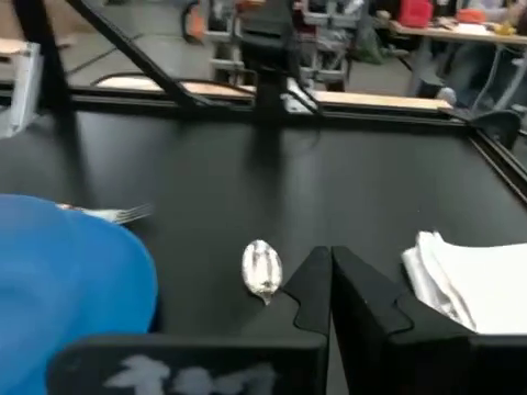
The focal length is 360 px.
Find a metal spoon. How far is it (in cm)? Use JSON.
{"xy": [261, 263], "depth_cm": 31.9}
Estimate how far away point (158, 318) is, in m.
0.288
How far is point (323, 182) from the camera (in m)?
0.468
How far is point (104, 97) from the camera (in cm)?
61.3
